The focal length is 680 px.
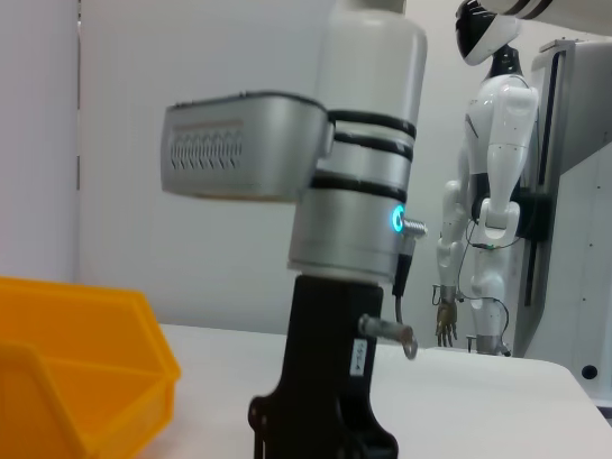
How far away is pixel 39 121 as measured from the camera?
788 mm

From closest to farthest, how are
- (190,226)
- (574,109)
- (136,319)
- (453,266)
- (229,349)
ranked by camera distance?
(136,319)
(229,349)
(190,226)
(574,109)
(453,266)

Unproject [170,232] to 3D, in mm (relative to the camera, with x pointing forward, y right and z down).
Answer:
(886, -176, 4)

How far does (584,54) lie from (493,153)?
1.201ft

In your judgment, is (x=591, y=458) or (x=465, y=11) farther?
(x=465, y=11)

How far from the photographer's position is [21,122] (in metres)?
0.748

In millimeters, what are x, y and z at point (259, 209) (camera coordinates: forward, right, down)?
(865, -58, -26)

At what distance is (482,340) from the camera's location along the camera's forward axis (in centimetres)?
191.5

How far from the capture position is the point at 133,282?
0.900 m

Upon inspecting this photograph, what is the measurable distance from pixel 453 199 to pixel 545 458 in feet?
5.920

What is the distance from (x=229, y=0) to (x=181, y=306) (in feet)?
1.288

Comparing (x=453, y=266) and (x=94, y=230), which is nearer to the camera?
(x=94, y=230)

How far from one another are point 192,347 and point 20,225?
0.769ft

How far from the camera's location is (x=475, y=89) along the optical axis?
2.495 metres

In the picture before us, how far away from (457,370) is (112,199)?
1.575 ft

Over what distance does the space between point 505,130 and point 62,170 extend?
1291mm

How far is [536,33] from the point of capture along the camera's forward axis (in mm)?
2399

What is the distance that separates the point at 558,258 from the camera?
1.962 m

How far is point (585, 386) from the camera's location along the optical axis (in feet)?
6.583

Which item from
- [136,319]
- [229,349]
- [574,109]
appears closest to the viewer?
[136,319]

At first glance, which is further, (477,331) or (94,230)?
(477,331)

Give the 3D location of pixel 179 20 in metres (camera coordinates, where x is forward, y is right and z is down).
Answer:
(0.851, -0.157, -0.259)

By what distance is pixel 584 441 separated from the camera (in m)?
0.586
